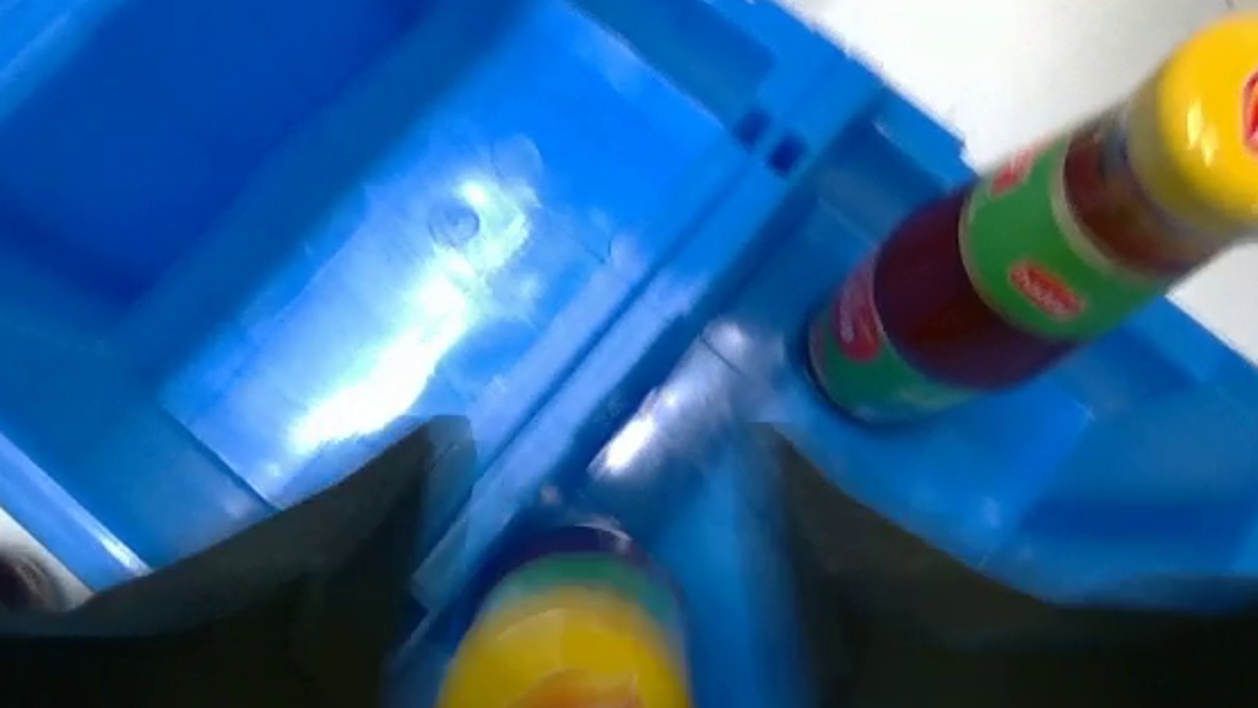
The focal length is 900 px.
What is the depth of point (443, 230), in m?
0.316
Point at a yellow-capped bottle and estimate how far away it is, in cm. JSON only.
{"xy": [1245, 139], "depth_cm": 12.6}
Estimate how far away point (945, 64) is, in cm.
34.0
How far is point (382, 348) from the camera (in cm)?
30.7
